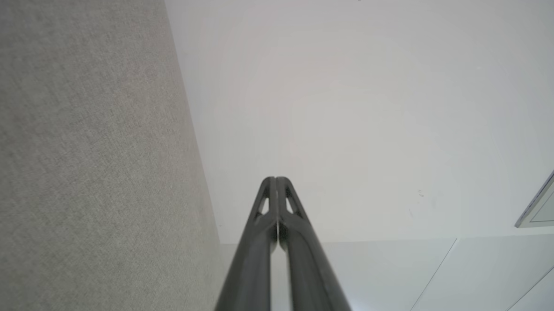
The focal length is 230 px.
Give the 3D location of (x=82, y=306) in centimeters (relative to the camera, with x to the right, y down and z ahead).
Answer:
(-14.6, 11.4, 16.9)

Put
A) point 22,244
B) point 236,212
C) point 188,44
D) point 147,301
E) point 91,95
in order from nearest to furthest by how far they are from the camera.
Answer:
point 22,244 < point 91,95 < point 147,301 < point 188,44 < point 236,212

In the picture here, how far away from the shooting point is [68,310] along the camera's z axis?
157 mm

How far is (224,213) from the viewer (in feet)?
2.56

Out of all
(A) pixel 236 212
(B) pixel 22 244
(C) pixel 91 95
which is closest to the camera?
(B) pixel 22 244

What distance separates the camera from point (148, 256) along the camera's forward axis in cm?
24.7

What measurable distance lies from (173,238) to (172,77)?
22.0 cm

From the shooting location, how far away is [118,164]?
0.20m

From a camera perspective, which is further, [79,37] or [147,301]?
[147,301]

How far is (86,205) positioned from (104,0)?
174 mm

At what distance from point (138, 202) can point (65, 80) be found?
4.96 inches

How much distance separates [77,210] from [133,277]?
99mm

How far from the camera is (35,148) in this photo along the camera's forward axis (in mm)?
135

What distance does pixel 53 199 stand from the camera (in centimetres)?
14.6

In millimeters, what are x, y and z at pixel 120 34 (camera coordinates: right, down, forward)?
(-149, -116, 212)

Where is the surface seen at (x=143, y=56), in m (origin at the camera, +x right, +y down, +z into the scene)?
(-0.147, -0.110, 0.248)

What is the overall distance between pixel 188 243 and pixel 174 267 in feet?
0.16

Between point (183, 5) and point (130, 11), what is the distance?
0.28 meters

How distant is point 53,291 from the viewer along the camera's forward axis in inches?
5.79

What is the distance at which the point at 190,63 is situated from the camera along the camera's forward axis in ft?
1.69

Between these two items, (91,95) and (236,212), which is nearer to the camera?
(91,95)

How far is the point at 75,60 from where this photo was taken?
162mm

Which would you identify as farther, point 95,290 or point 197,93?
point 197,93
